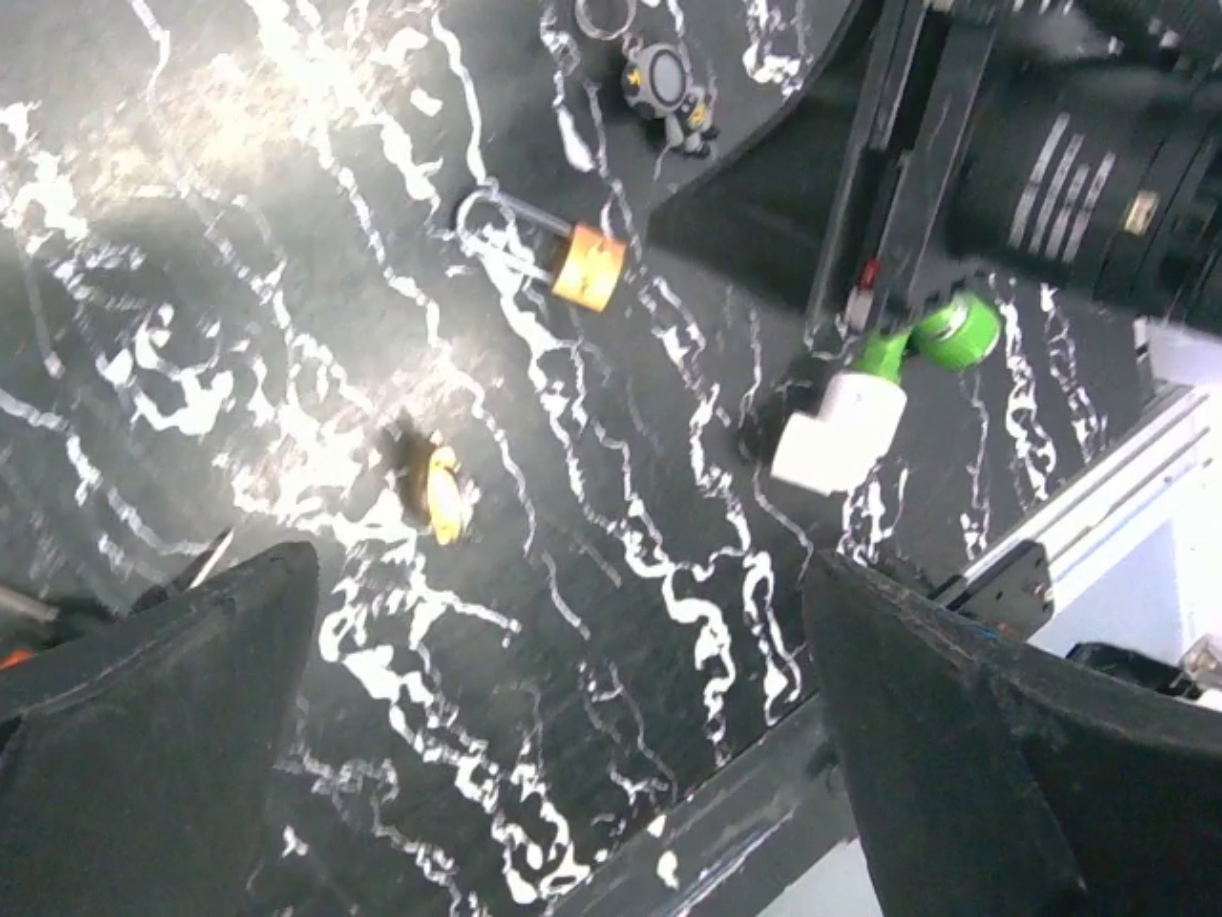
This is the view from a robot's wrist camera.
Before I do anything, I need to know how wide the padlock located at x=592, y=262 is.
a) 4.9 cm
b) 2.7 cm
b
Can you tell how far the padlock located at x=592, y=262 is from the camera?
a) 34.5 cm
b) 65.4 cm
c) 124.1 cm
a
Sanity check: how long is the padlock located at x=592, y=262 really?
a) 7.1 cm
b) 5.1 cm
a
